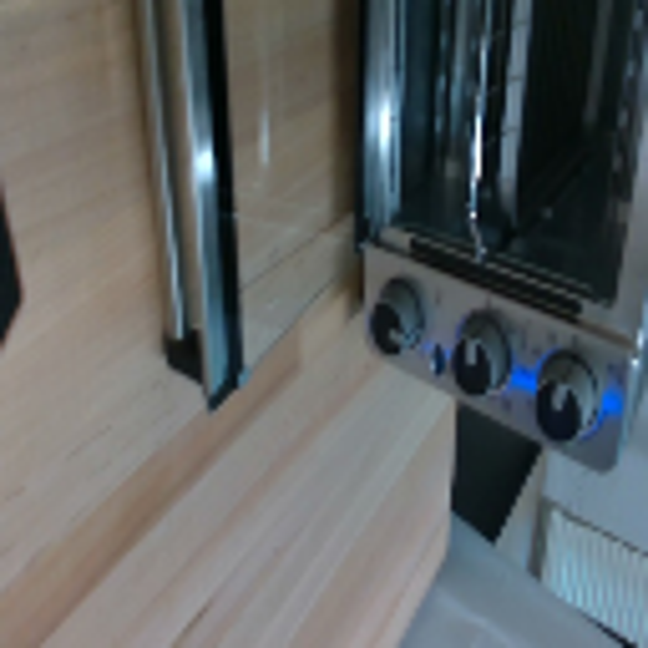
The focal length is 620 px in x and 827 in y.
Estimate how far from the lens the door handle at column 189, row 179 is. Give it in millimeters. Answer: 306
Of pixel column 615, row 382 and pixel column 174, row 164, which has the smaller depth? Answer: pixel column 174, row 164
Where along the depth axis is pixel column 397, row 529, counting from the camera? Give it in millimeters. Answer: 660
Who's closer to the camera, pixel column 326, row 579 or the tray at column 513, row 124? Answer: tray at column 513, row 124
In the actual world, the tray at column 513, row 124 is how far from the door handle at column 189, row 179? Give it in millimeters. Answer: 224
